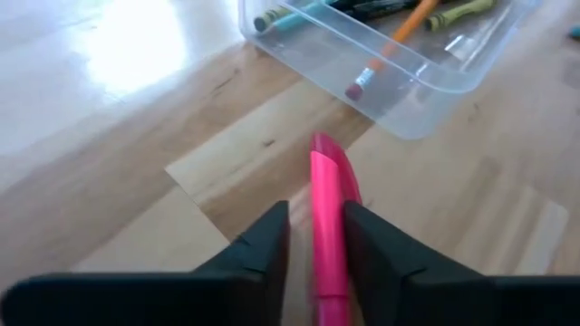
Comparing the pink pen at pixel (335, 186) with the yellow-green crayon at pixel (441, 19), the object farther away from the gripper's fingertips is the yellow-green crayon.
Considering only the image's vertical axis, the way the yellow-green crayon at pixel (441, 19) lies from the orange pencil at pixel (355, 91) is up.
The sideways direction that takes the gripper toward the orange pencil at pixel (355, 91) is right.
